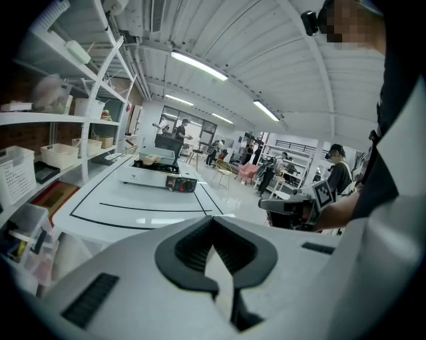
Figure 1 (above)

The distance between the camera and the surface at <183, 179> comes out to 0.4 m.
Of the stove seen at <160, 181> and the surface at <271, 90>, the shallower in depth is the stove seen at <160, 181>.
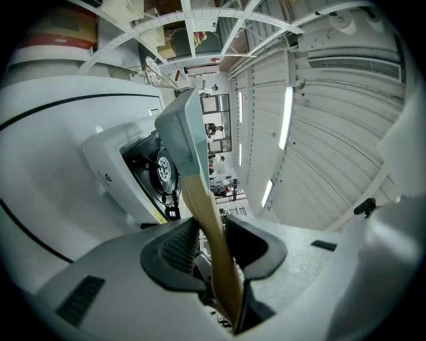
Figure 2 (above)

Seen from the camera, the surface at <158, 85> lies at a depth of 1.0 m.
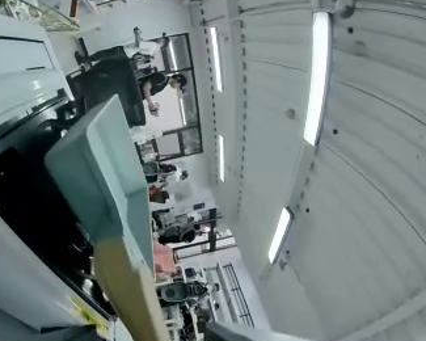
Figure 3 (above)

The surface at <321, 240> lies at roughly 2.5 m from the camera.
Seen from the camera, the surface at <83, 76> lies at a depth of 1.2 m.
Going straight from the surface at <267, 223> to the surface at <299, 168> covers 1.8 m.
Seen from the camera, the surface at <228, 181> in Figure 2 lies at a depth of 5.0 m.
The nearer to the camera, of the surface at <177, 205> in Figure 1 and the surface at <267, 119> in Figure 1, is the surface at <177, 205> in Figure 1.
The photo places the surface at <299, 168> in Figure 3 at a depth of 2.6 m.
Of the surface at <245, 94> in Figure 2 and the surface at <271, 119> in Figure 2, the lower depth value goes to the surface at <271, 119> in Figure 2.
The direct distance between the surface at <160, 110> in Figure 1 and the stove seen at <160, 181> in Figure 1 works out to 5.7 m.
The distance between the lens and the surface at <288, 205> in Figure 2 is 2.3 m.
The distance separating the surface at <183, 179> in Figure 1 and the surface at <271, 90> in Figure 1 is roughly 2.9 m.
